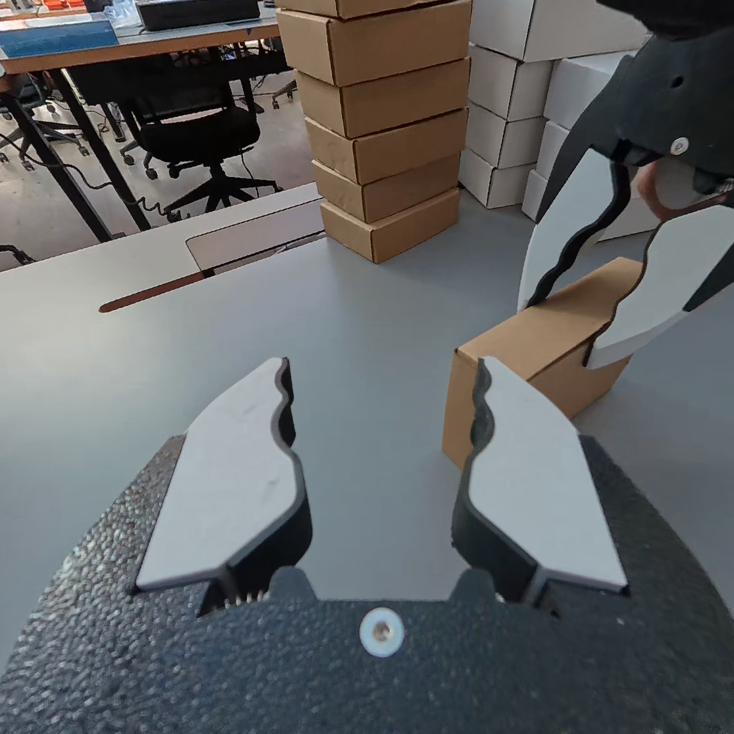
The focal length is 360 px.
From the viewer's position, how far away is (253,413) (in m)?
0.096

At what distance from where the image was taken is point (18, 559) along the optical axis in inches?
9.48

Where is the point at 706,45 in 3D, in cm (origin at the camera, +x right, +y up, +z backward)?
(12.5, 11.7, -13.2)

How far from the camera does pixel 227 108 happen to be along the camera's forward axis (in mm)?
1923

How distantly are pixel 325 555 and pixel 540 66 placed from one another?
0.524m

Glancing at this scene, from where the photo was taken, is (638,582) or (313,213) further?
(313,213)

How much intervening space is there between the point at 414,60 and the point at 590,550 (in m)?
0.430

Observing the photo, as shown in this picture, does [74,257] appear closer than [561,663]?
No

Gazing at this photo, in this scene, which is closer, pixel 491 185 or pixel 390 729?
pixel 390 729

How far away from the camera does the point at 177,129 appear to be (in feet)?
5.767

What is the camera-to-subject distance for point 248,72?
1.473 meters

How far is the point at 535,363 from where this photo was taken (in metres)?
0.181

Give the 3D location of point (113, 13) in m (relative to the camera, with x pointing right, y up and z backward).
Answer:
(-0.982, 1.372, -1.542)

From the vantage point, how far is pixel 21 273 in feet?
1.619

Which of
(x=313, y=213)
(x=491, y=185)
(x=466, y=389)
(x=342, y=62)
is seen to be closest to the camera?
(x=466, y=389)

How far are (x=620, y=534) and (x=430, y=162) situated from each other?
455 millimetres

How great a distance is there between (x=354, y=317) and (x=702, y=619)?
35.0 centimetres

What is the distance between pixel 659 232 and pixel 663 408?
0.185 m

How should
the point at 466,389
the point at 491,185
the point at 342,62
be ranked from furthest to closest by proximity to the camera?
the point at 491,185 → the point at 342,62 → the point at 466,389

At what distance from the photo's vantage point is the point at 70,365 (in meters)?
0.366

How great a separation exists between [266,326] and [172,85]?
1519mm

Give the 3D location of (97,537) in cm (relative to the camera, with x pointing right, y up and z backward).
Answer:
(-4.9, -3.1, -6.6)

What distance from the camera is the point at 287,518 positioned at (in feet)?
0.222
